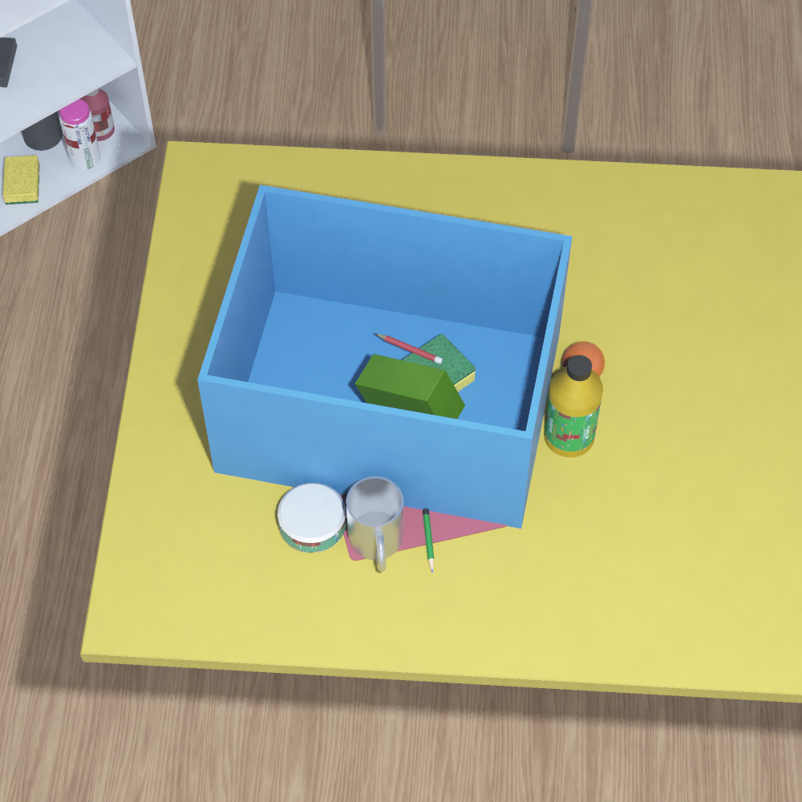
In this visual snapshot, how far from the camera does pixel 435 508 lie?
2269 mm

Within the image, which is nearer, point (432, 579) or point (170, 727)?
point (432, 579)

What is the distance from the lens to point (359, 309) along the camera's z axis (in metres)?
2.443

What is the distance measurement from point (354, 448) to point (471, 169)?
57.4 cm

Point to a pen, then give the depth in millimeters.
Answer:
[411,348], 2365 millimeters

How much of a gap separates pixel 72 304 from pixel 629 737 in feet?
4.337

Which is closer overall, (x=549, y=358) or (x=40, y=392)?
(x=549, y=358)

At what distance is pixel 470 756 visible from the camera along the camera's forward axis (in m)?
2.934

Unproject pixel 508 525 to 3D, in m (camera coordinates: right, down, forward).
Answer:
(0.136, 0.157, 2.268)

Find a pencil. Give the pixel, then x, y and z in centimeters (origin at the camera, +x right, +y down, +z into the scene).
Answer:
(428, 537), at (3.5, 17.1, 225.0)

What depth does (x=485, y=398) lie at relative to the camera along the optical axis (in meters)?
2.367

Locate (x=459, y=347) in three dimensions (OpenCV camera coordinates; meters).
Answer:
(0.078, -0.071, 2.410)

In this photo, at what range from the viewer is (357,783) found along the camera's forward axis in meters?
2.910

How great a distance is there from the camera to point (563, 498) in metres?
2.291

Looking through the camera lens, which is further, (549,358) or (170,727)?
(170,727)

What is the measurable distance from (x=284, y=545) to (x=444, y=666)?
0.843 feet

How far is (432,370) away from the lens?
2.229 m

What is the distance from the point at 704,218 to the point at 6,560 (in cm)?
136.9

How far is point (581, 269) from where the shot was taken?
2.482 meters
